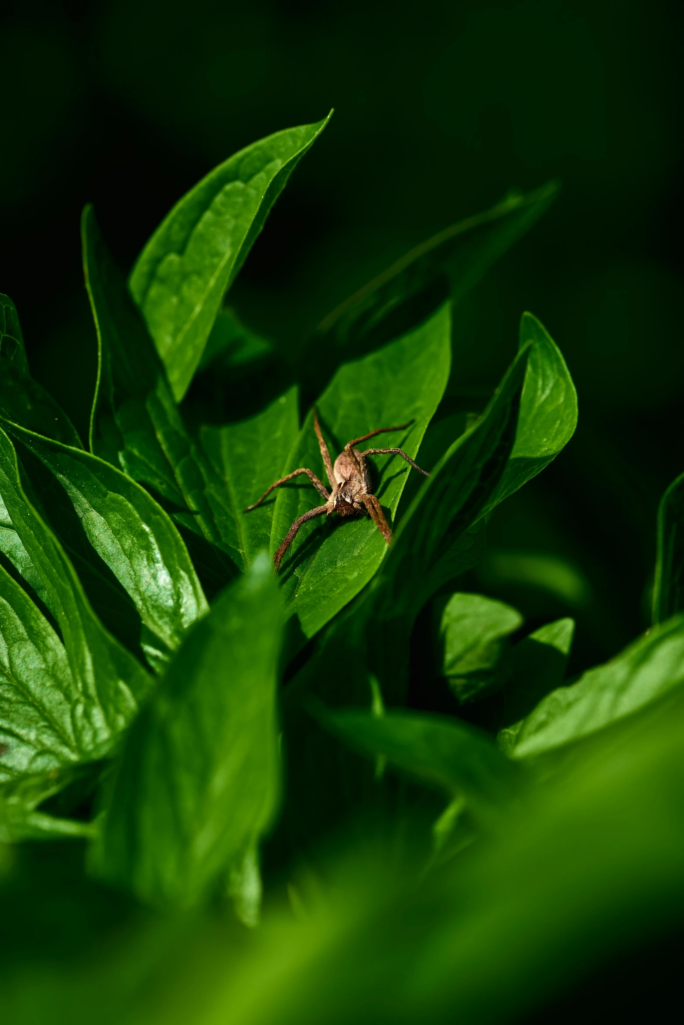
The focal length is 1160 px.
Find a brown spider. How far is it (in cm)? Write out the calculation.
Location: (343, 485)
Edges: (273, 557), (413, 421)
Span in the image = sqrt((413 - 273)**2 + (557 - 421)**2) = 195 px
Physical span ~ 3.5 cm
Depth = focal length * physical span / span in the image = 1160 * 3.5 / 195 = 20.8 cm
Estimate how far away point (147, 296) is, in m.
0.223
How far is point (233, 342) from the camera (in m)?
0.237
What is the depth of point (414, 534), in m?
0.164
